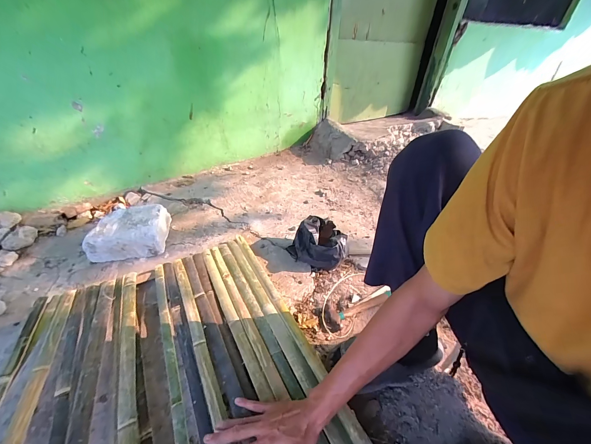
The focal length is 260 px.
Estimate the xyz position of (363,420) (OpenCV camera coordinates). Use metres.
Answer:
(0.142, 0.410, 0.536)

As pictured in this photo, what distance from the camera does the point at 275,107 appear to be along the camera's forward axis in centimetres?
139.4

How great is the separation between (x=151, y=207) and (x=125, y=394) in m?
0.63

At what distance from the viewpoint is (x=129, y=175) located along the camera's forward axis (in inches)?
48.30

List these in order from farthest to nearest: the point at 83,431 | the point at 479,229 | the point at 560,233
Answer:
1. the point at 83,431
2. the point at 479,229
3. the point at 560,233

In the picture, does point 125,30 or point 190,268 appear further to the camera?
point 125,30

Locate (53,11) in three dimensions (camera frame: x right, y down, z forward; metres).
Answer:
(-0.775, -0.673, 0.878)

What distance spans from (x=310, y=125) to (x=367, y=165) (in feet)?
1.39

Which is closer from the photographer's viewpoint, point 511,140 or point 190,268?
point 511,140

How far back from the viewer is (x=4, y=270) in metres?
0.90

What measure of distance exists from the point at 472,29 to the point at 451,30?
14.4 centimetres

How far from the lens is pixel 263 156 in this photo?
149.7cm

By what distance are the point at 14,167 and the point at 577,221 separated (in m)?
1.51

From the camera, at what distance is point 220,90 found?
3.959ft

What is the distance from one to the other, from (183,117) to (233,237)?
2.018ft

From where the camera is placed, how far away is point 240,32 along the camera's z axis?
1.11 m

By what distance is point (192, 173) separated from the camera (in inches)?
53.14

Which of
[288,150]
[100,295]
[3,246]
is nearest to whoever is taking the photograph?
[100,295]

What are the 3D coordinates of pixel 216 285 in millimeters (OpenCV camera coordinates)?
(-236, 189, 793)

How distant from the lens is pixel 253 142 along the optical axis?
4.724ft

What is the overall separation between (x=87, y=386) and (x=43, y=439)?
12.8cm

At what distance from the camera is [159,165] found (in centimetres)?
126.1

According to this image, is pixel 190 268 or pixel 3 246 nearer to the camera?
pixel 190 268
